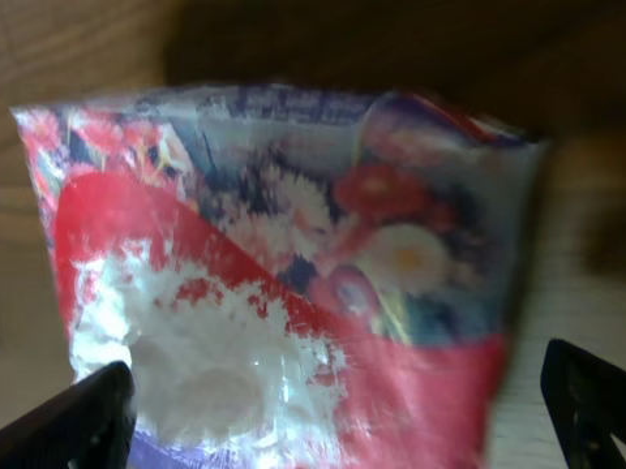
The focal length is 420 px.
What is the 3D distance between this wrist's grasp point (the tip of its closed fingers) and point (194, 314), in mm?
34

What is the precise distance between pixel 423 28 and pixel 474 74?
1.9cm

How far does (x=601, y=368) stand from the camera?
0.249ft

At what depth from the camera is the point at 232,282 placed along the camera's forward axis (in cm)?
9.4

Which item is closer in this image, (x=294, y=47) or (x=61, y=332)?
(x=294, y=47)

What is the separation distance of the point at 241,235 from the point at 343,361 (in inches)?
1.36

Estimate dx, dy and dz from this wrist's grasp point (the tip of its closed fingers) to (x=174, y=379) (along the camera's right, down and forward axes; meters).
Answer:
(-0.035, -0.001, 0.003)

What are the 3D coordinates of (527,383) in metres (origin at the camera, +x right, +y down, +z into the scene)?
(0.067, 0.047, 0.129)

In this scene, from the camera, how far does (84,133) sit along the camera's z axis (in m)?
0.104

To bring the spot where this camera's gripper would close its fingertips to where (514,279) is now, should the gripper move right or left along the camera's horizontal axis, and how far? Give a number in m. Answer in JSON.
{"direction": "right", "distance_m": 0.056}

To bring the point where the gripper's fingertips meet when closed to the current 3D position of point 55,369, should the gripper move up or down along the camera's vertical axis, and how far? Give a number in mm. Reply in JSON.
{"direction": "down", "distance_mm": 47}

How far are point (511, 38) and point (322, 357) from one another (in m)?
0.092

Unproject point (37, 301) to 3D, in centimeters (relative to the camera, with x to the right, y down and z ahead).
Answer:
(-15.8, 3.9, 24.6)

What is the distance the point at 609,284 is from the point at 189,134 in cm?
11.4

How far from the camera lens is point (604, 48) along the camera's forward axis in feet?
0.320

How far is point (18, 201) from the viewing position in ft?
0.738

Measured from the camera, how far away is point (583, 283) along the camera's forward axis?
11.4cm

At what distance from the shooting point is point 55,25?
17.7cm

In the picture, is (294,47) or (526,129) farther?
(294,47)

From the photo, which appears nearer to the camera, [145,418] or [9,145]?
[145,418]

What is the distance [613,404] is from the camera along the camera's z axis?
0.231 ft

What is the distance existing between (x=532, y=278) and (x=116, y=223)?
0.370ft

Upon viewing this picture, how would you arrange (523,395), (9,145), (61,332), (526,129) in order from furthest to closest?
(61,332), (9,145), (523,395), (526,129)

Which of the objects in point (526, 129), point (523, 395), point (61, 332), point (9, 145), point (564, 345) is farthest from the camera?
point (61, 332)

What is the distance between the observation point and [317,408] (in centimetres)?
9.3

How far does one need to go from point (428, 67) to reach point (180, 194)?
7.5cm

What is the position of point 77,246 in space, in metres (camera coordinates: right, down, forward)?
(-0.061, 0.003, 0.111)
